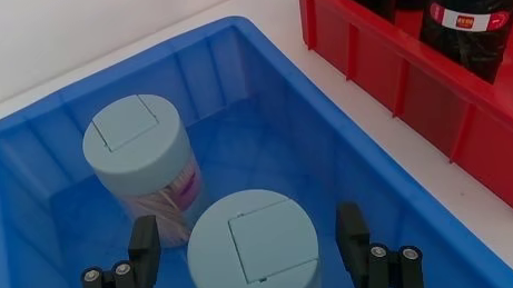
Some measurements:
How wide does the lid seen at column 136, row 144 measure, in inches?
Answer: About 1.8 in, judging by the image.
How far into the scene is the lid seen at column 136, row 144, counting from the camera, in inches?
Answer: Roughly 8.0 in from the viewpoint.
